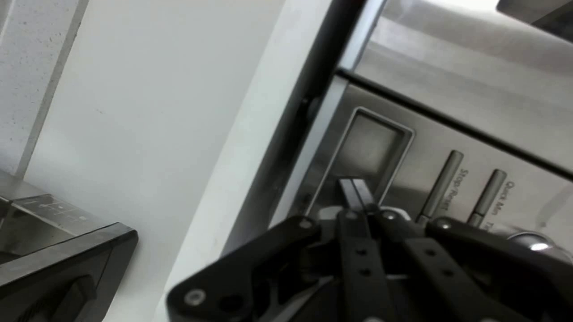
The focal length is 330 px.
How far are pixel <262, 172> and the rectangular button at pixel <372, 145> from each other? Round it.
Roughly 5 cm.
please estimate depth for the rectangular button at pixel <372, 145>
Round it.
Roughly 16 cm.
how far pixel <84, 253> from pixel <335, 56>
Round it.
Roughly 39 cm.
